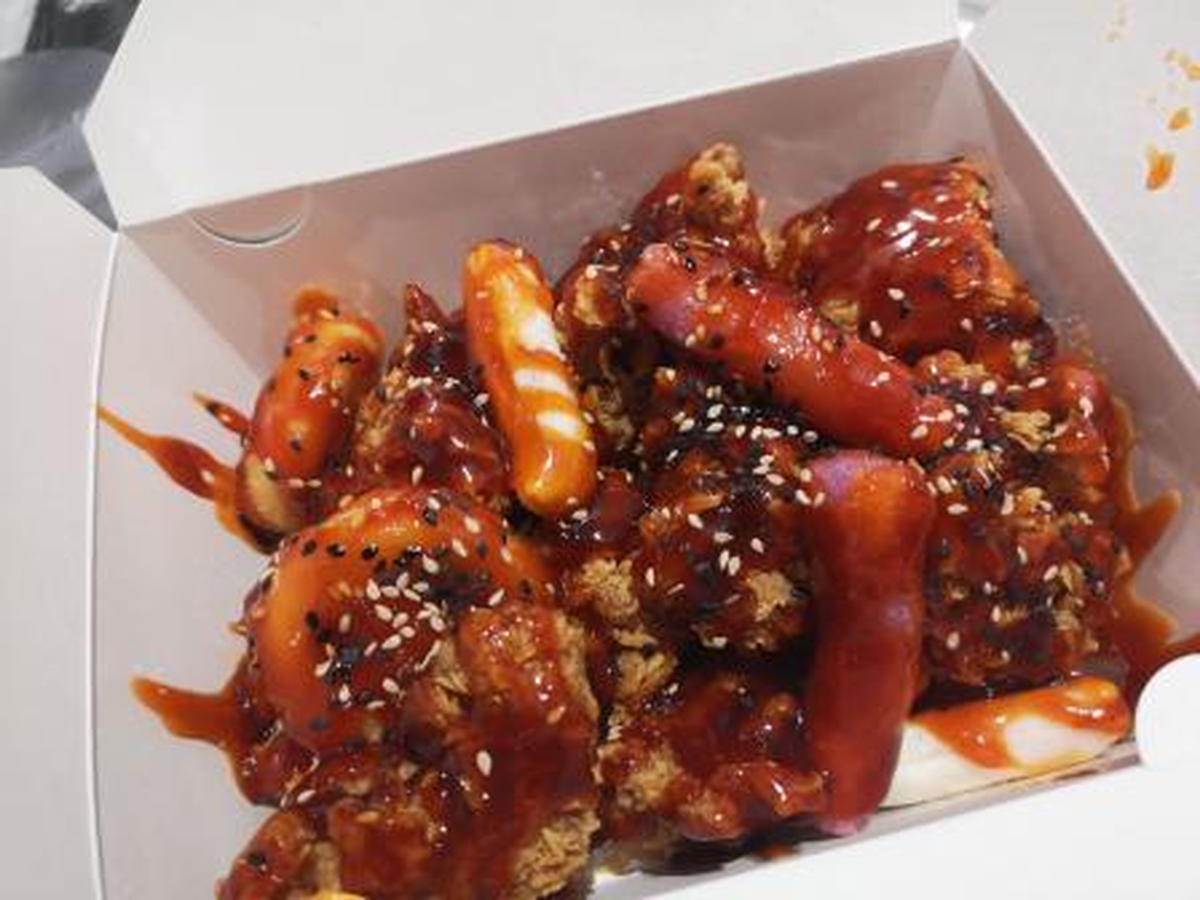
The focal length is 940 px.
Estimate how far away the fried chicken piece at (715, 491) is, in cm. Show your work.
Edge pixels: (720, 380), (702, 646)
True span ~ 5.7 cm
Span in the image = sqrt((720 - 702)**2 + (646 - 380)**2) = 267 px
Distance from the camera = focal length * true span / span in the image = 940 * 5.7 / 267 = 20.1 cm
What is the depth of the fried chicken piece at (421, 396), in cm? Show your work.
Edge pixels: (415, 284), (415, 484)
True span ~ 4.8 cm
Span in the image = 484 - 284 = 200 px
Distance from the camera = focal length * true span / span in the image = 940 * 4.8 / 200 = 22.6 cm
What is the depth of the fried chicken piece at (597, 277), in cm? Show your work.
Edge pixels: (747, 174), (581, 387)
True span ~ 6.6 cm
Span in the image = sqrt((747 - 581)**2 + (387 - 174)**2) = 270 px
Distance from the camera = focal length * true span / span in the image = 940 * 6.6 / 270 = 23.0 cm
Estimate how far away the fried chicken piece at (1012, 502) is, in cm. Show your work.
Edge pixels: (953, 353), (962, 692)
True span ~ 7.2 cm
Span in the image = sqrt((962 - 953)**2 + (692 - 353)**2) = 339 px
Distance from the camera = focal length * true span / span in the image = 940 * 7.2 / 339 = 20.0 cm
